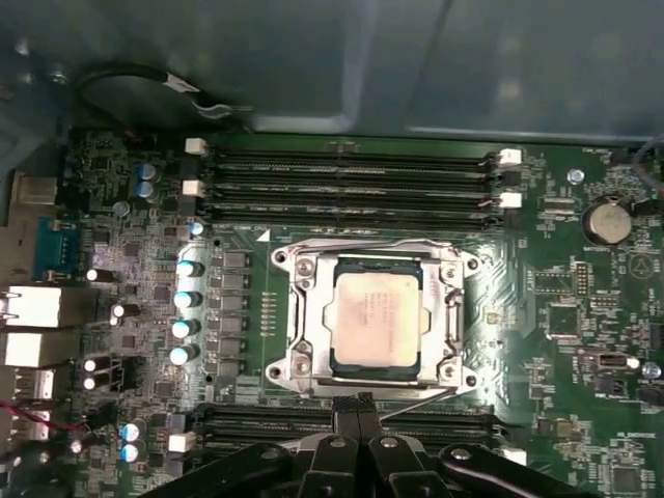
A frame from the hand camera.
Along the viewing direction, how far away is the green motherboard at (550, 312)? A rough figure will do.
20 cm or so.
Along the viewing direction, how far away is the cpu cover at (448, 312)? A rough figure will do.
19 cm or so.
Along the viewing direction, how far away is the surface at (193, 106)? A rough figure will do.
19 cm or so.
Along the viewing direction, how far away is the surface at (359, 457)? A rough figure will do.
11 cm or so.
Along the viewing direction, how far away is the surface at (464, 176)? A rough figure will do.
20 cm or so.
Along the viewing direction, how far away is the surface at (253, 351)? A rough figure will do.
20 cm or so.
